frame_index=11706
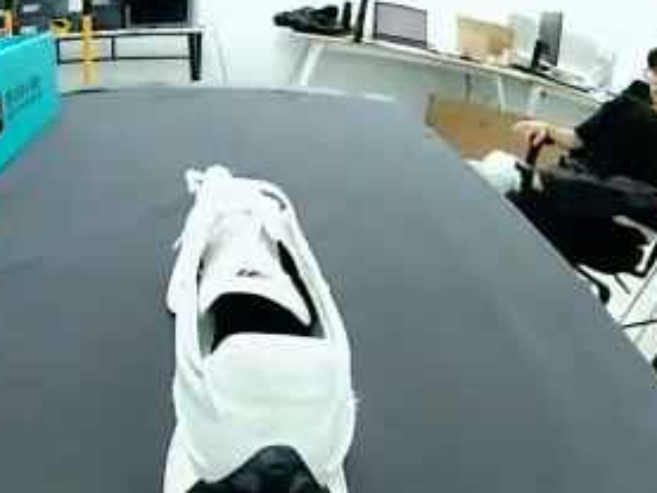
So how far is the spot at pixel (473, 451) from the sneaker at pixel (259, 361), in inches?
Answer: 7.1 inches
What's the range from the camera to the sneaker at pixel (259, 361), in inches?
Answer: 6.6 inches
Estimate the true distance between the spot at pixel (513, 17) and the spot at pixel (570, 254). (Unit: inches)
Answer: 95.0 inches
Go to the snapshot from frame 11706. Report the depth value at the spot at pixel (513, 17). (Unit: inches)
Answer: 121.9 inches
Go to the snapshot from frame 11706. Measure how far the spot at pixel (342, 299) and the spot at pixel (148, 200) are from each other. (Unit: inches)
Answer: 9.7 inches
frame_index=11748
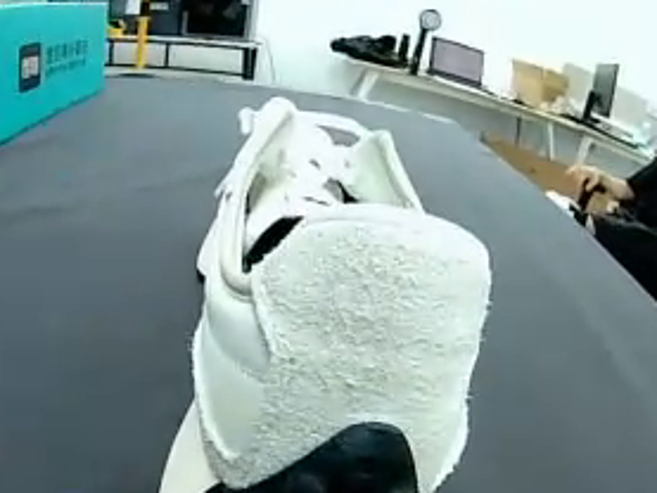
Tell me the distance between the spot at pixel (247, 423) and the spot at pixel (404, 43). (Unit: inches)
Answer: 120.9 inches
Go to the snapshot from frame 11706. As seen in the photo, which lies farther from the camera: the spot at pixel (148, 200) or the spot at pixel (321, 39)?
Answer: The spot at pixel (321, 39)
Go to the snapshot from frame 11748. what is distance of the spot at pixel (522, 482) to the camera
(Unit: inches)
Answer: 7.4 inches
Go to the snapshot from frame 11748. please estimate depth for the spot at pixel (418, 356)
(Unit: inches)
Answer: 4.0 inches
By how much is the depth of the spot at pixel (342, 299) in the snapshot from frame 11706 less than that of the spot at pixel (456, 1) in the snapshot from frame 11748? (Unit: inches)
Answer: 99.0 inches
